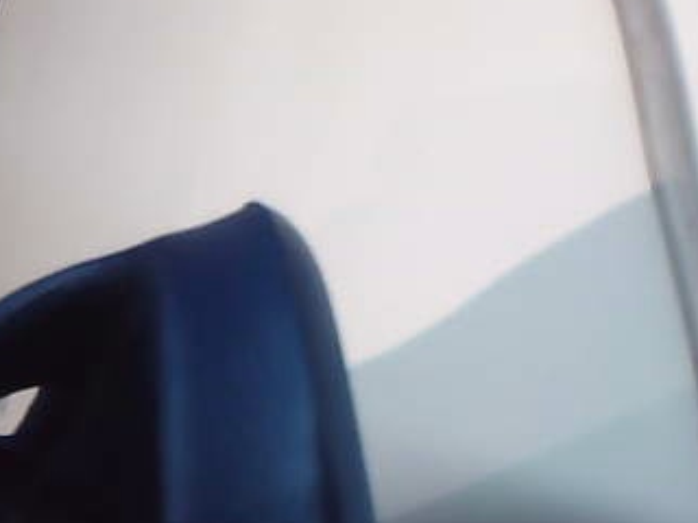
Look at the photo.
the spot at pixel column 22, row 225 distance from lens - 65.7 cm
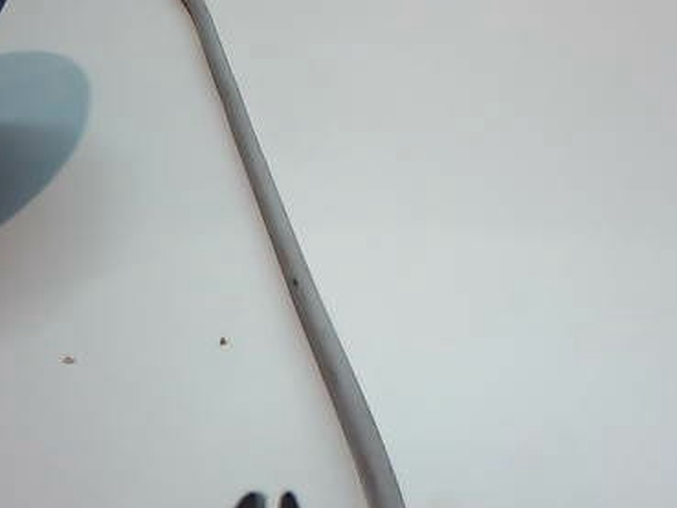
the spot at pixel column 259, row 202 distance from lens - 26.6 cm
